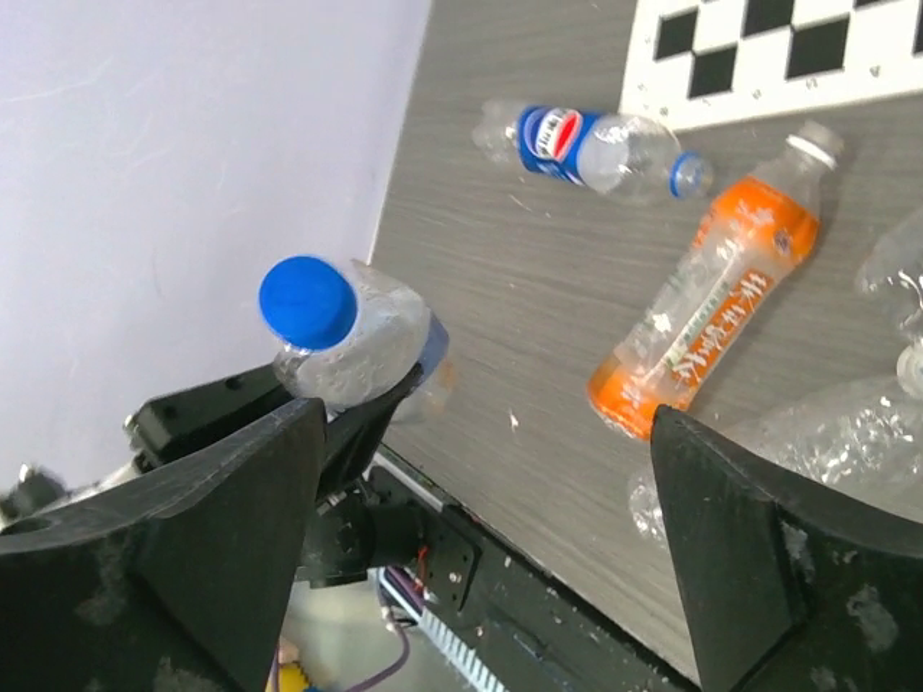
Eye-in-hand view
Which is farther from the fingertips of the gripper in this image, the Pepsi label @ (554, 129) or the orange bottle?
The Pepsi label.
vertically in the picture, does the Pepsi label go down or up to reach the blue cap @ (307, 299)?
Down.
Which side of the gripper jaws is the blue cap @ (307, 299) on in the image, right or left?
Left.
Suppose the blue cap @ (307, 299) doesn't move. Would the orange bottle have to travel farther from the camera or closer to the camera to reach it?
Closer.
